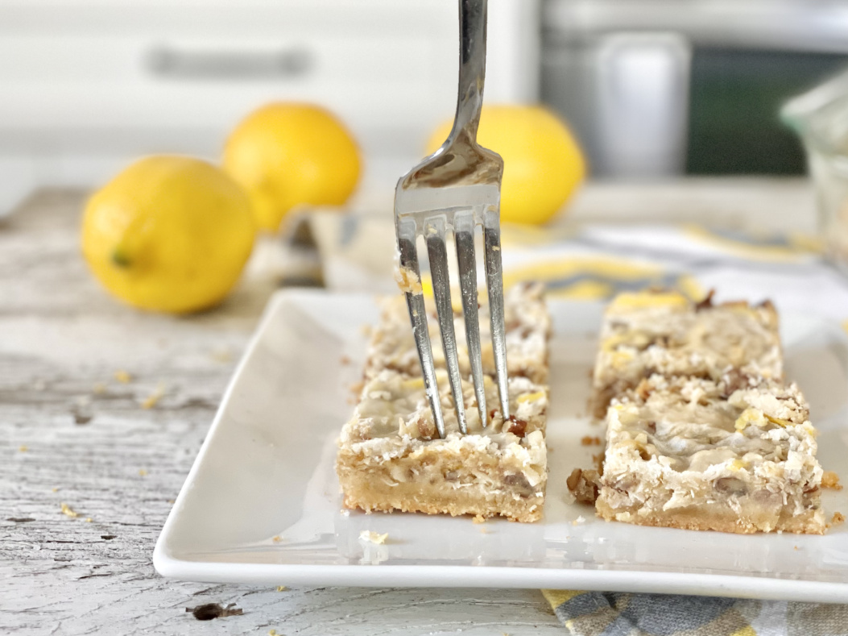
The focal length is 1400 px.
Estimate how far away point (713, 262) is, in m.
0.608
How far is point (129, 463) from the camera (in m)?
0.440
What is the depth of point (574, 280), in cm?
59.1
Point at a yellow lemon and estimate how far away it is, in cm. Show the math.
Pixel: (168, 233)
Endpoints: (81, 241), (255, 226)
Size in pixels = sqrt((255 - 81)^2 + (241 - 226)^2) = 175 px
Actual size ≈ 6.6 cm
Distance = focal length * actual size / size in pixels = 1400 * 6.6 / 175 = 52.8 cm
